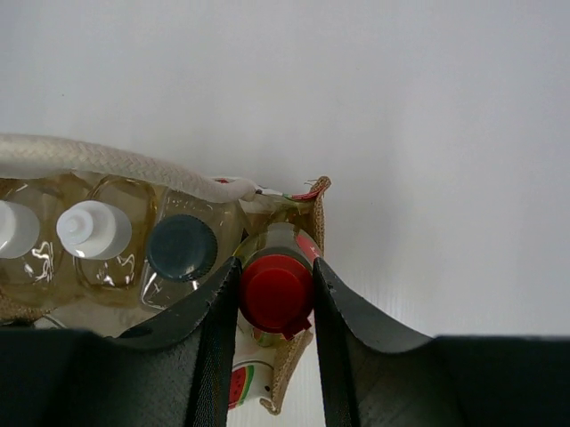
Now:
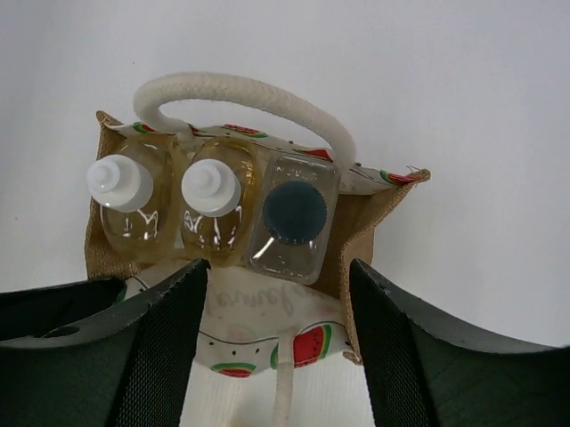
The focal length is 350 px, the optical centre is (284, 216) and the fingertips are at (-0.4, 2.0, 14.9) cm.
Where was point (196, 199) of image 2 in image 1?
[73, 245]
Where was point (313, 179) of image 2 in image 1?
[207, 210]
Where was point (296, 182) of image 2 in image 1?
[184, 216]
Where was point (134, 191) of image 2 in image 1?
[8, 238]
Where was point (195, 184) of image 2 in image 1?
[67, 230]
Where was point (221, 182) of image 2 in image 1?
[95, 226]
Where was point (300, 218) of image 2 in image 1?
[182, 256]
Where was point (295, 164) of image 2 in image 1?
[187, 196]
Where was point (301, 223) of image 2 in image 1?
[184, 261]
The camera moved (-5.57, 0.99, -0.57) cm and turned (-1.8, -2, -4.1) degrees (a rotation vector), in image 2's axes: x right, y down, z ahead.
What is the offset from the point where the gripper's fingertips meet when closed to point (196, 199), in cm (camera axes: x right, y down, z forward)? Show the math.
Match in image 1: (73, 245)
Lens distortion: small
Without the rotation = (73, 245) rotated by (1.8, 2, 4.1) degrees = (88, 219)
Shift in x = 88 - 196 = -108 px
Pixels from centre = 88 - 284 = -196 px
Depth = (focal length · move right - pixels from centre · move ahead) / shift = (350 · (-5.57) - (-196) · (-0.57)) / (-108) = (-1949.5 - 111.72) / (-108) = -2061.22 / (-108) = 19.1 cm
Right of the camera = (x - centre x) · depth / focal length = (196 - 284) · 19.1 / 350 = -4.8 cm
Down from the camera = (y - centre y) · depth / focal length = (199 - 216) · 19.1 / 350 = -0.9 cm
Offset = (right, down, depth) - fingertips = (-4.8, -0.9, 19.1) - (-0.4, 2.0, 14.9) = (-4.4, -2.9, 4.2) cm
If I closed now, would that point be between the fingertips? no
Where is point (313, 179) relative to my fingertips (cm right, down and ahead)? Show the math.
Match in image 1: (207, 210)
Lens distortion: small
Without the rotation = (207, 210) rotated by (1.8, 2, 4.1) degrees = (221, 194)
Shift in x = 221 - 313 = -92 px
Pixels from centre = 221 - 284 = -63 px
Depth = (focal length · move right - pixels from centre · move ahead) / shift = (350 · (-5.57) - (-63) · (-0.57)) / (-92) = (-1949.5 - 35.91) / (-92) = -1985.41 / (-92) = 21.6 cm
Right of the camera = (x - centre x) · depth / focal length = (313 - 284) · 21.6 / 350 = 1.8 cm
Down from the camera = (y - centre y) · depth / focal length = (179 - 216) · 21.6 / 350 = -2.3 cm
Offset = (right, down, depth) - fingertips = (1.8, -2.3, 21.6) - (-0.4, 2.0, 14.9) = (2.2, -4.3, 6.7) cm
If I closed now, would that point be between the fingertips? no
